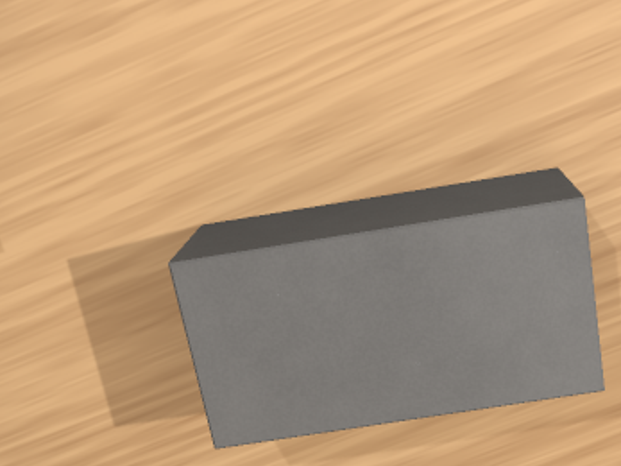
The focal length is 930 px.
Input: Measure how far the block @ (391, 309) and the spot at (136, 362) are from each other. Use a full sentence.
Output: The distance of the block @ (391, 309) from the spot at (136, 362) is about 8.1cm.
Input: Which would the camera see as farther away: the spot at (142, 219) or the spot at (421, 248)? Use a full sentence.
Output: Between the spot at (421, 248) and the spot at (142, 219), the one that lies farther from the camera is the spot at (142, 219).
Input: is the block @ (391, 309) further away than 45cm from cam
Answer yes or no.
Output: No.
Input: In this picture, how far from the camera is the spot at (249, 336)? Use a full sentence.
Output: From where the picture was taken, the spot at (249, 336) is about 20.6cm away.
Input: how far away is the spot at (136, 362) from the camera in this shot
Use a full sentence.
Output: From where the picture was taken, the spot at (136, 362) is about 24.9cm away.
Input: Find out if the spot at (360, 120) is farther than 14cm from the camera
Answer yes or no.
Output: Yes.
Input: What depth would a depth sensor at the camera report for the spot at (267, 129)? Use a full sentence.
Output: The distance between the lens and the spot at (267, 129) is 23.1cm.
